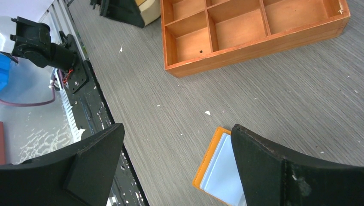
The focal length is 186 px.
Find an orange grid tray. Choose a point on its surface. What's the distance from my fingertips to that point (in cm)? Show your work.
Where the fingertips would meet: at (176, 127), depth: about 14.9 cm
Orange grid tray: at (257, 45), depth: about 26.9 cm
Forward = object depth - fingertip depth = 26.9 - 14.9 = 12.0 cm
Right of the fingertips: about 11.7 cm
Down from the fingertips: about -10.5 cm
Distance = sqrt(forward^2 + right^2 + down^2) = sqrt(12.0^2 + 11.7^2 + (-10.5)^2) = 19.8 cm
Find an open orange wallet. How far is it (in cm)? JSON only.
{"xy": [212, 165], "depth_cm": 28.6}
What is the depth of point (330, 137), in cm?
24.4
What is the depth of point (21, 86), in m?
0.661
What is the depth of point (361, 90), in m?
0.239
